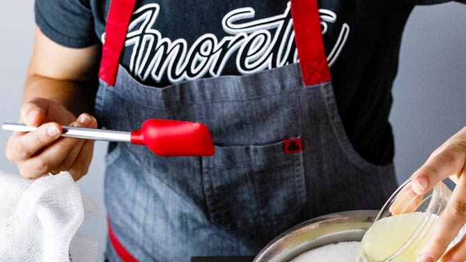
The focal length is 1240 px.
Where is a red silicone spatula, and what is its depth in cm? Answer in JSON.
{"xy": [145, 136], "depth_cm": 124.0}
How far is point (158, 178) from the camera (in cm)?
146.1
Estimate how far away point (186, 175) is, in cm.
143.6
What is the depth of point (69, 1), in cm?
136.6
